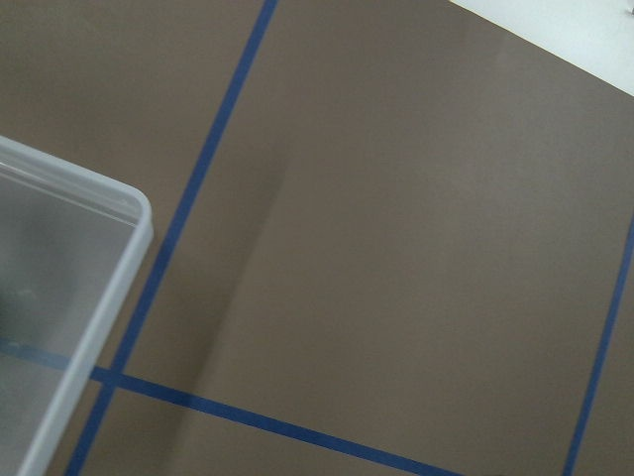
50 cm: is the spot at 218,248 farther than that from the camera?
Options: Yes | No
No
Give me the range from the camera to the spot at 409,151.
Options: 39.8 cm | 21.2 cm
39.8 cm
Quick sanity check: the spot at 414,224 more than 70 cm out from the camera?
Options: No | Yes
No
